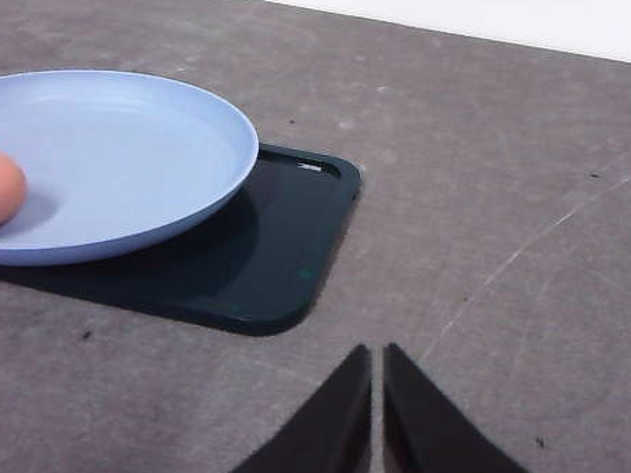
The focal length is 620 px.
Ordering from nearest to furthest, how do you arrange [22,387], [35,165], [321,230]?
1. [22,387]
2. [321,230]
3. [35,165]

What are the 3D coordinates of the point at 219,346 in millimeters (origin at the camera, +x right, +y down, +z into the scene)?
(-42, 49, 285)

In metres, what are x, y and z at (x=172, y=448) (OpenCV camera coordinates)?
(-0.052, 0.079, 0.242)

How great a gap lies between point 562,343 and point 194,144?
0.813ft

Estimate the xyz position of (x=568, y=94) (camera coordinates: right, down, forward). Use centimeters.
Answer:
(23.7, -13.4, 56.7)

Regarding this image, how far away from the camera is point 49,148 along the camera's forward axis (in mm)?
392

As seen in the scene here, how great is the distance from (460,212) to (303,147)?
4.83 inches

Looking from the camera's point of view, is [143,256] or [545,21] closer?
[143,256]

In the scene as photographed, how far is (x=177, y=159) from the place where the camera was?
1.281ft

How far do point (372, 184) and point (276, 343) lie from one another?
0.511 ft

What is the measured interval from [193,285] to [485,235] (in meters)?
0.17

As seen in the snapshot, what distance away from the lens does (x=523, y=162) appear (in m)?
0.45

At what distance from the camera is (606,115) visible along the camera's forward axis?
21.05 inches

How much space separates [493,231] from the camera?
37.4cm

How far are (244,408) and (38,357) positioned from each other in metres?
0.09

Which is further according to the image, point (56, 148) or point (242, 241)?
point (56, 148)

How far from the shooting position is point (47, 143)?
39.6 cm

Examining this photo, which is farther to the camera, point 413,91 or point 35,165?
point 413,91

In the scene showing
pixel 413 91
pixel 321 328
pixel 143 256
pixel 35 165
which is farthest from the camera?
pixel 413 91

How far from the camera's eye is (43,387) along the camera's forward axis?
0.26 m

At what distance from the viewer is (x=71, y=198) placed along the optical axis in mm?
355

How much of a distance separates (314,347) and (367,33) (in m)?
0.46

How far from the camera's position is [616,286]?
0.34m
